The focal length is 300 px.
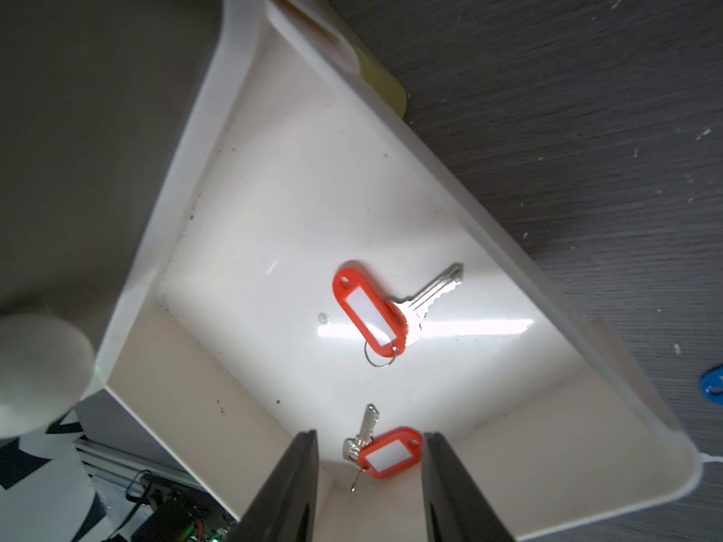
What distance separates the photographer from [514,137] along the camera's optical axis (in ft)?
0.56

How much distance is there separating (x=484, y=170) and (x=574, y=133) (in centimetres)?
4.8

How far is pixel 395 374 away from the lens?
0.17 meters

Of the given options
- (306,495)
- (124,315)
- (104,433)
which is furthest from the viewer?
(104,433)

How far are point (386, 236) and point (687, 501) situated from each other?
25.5cm

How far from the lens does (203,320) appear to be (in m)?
0.21

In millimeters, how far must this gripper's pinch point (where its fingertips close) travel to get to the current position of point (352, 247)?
83

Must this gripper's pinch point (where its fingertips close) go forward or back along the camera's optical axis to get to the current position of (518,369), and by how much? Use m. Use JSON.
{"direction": "forward", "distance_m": 0.045}

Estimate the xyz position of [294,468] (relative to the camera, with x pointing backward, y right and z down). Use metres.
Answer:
(-0.079, -0.017, 0.048)

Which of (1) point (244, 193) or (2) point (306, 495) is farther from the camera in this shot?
(1) point (244, 193)

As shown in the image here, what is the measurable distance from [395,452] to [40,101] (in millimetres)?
196

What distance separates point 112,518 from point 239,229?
824 millimetres

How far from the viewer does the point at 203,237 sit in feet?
0.60

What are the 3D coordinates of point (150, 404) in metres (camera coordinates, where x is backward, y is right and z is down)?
(-0.176, -0.118, 0.070)

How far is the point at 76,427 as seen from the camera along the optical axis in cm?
61.2

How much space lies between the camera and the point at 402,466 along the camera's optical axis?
18.4 cm

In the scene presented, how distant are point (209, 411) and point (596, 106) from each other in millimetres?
272

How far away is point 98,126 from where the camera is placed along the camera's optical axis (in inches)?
2.62

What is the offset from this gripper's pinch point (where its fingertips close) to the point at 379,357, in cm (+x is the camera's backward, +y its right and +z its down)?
(-7.0, 0.5, -0.7)

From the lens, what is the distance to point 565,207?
170mm

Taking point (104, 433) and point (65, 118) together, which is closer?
point (65, 118)

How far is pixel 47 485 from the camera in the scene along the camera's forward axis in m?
0.57

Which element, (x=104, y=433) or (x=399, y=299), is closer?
(x=399, y=299)

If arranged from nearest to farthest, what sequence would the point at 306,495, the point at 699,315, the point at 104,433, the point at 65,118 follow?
1. the point at 65,118
2. the point at 306,495
3. the point at 699,315
4. the point at 104,433

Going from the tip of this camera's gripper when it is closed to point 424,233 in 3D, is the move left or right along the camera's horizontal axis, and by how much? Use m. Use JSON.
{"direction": "right", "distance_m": 0.023}

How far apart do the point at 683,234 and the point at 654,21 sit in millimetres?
97

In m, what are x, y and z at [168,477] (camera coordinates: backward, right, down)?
(-0.486, -0.300, 0.302)
